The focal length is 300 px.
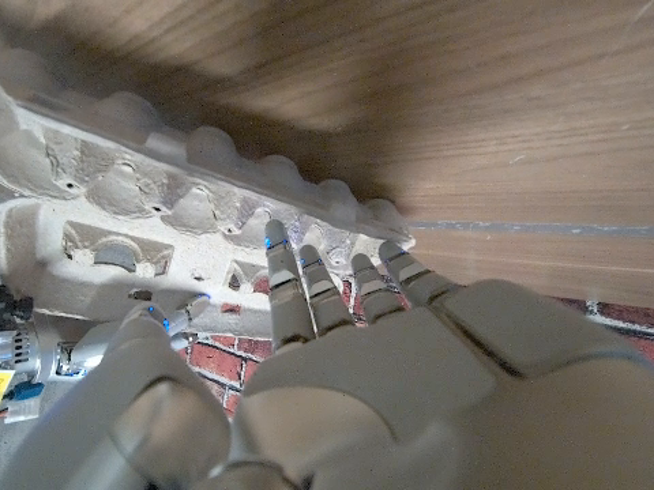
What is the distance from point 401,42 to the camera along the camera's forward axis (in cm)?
12.9

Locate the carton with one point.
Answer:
(170,225)

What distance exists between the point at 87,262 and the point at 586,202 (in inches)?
15.44

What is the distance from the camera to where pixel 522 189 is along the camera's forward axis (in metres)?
0.217

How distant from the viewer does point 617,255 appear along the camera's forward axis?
0.952 feet

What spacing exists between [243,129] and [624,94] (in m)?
0.194

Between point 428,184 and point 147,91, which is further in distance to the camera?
point 428,184

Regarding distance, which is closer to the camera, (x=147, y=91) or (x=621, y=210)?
(x=147, y=91)

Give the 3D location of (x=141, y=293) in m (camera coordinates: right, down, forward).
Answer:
(-0.191, 0.046, 0.292)

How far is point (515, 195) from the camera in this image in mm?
225

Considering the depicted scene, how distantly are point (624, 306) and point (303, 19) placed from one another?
0.545m

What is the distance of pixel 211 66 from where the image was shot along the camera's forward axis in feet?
0.515

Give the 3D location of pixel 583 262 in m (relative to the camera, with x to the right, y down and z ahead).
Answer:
(0.249, 0.016, 0.322)

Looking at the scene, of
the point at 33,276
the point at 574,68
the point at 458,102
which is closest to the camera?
the point at 574,68

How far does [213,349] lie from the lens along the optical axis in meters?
0.754

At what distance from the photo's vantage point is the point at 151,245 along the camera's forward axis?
10.23 inches

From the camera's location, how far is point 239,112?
0.626 ft

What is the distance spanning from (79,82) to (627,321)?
0.647m
